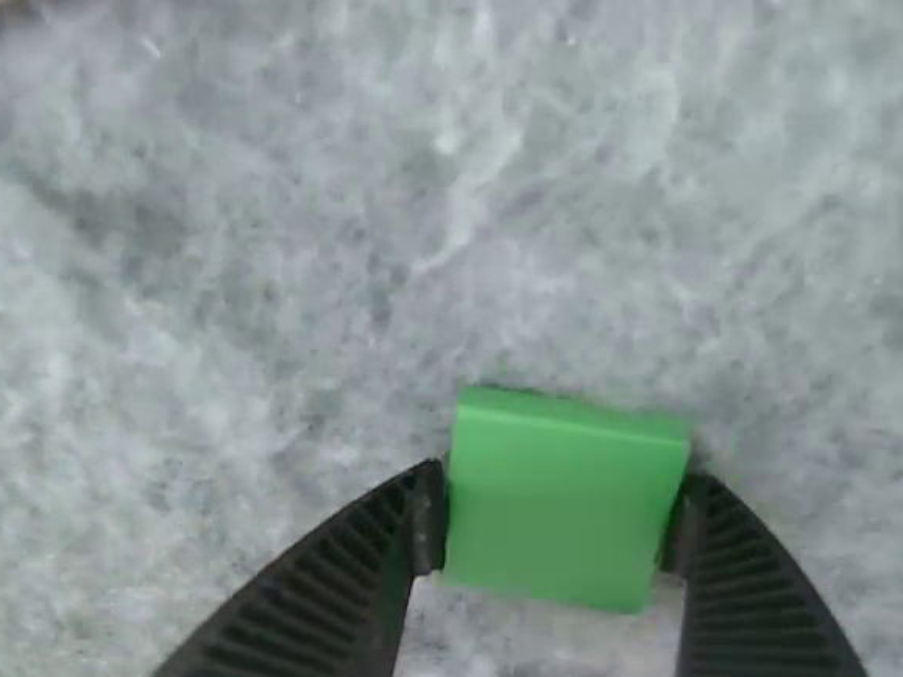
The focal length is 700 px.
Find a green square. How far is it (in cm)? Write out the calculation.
Location: (563, 487)
Endpoints: (449, 482), (666, 518)
Span in pixels = √((666 − 449)² + (518 − 482)²) = 220 px
Physical span ≈ 3.4 cm
Depth = focal length × physical span ÷ span in pixels = 700 × 3.4 ÷ 220 = 10.8 cm
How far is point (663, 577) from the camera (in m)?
0.127
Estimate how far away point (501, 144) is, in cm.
9.4
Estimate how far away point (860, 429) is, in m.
0.110
